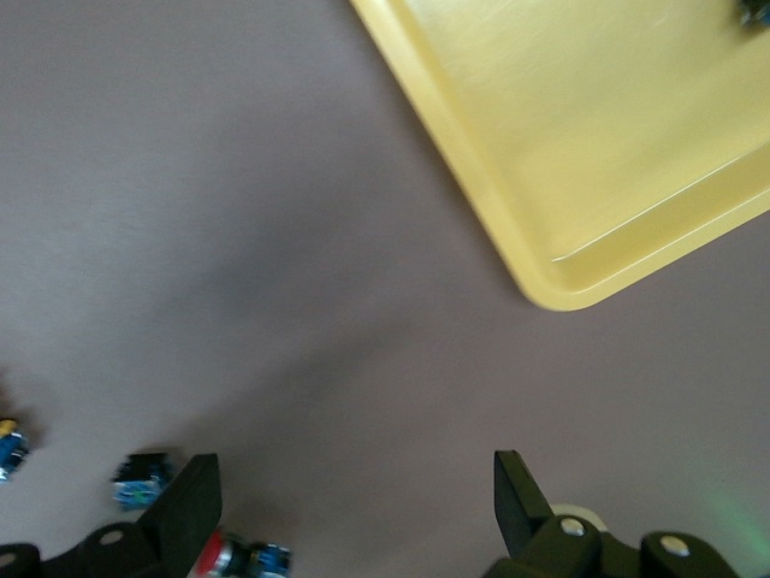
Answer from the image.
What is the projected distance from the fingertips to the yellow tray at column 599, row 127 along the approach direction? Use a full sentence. In the pointing direction, the distance still to close between the jaws and the yellow tray at column 599, row 127 is 130 mm.
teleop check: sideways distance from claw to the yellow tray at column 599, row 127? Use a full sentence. For the fingers to line up with the yellow tray at column 599, row 127, the hand should shift 139 mm right.
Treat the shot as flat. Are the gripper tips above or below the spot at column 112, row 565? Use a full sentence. In the shot, the gripper tips are above the spot at column 112, row 565.
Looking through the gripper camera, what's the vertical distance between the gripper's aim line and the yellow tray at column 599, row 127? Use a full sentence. The up/down move of the end effector in its own frame that lines it up with the yellow tray at column 599, row 127 is 144 mm up.
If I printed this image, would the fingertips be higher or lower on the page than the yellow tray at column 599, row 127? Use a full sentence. The fingertips are lower in the image.
